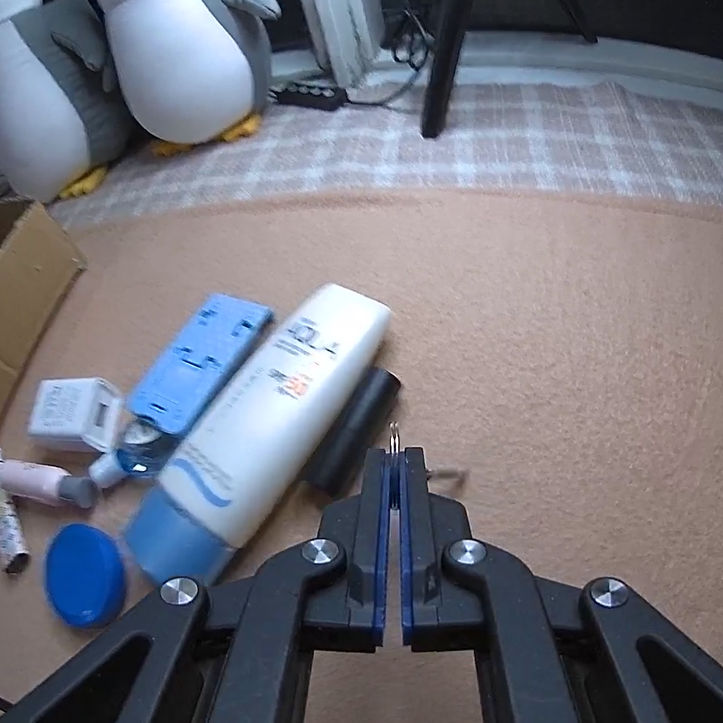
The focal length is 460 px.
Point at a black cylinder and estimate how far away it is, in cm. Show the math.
Location: (354, 429)
Edge pixels: (316, 491), (394, 375)
Span in the image = √((394 - 316)² + (491 - 375)²) = 140 px
Actual span ≈ 5.4 cm
Depth = focal length × actual span / span in the image = 460 × 5.4 / 140 = 17.7 cm
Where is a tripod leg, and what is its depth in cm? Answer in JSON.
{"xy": [447, 32], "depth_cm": 23.3}
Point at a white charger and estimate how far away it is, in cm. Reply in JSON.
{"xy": [71, 414], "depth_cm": 18.0}
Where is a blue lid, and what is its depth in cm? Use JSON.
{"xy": [85, 575], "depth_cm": 14.6}
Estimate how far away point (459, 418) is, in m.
0.177
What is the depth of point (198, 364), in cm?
19.1
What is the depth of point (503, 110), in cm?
29.3
